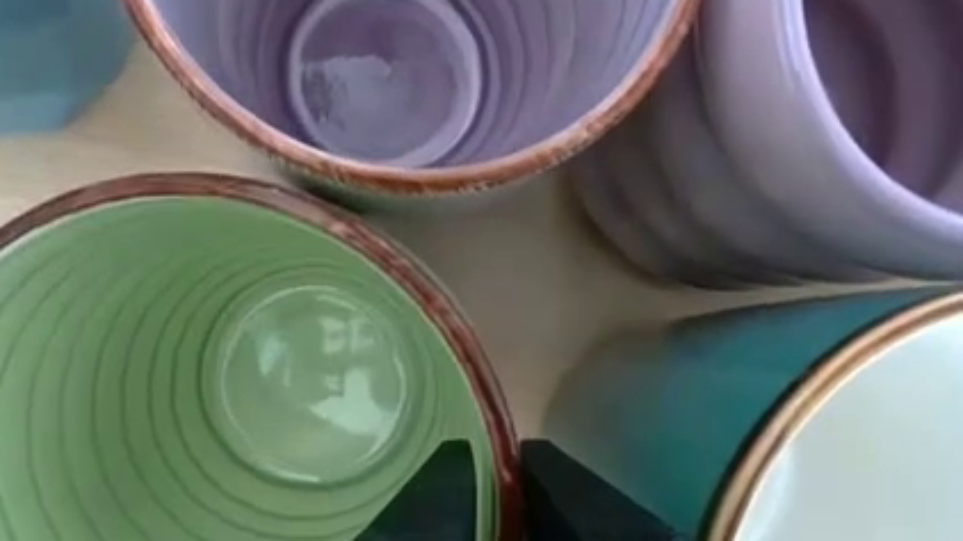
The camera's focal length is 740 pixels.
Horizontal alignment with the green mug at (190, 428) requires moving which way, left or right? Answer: left
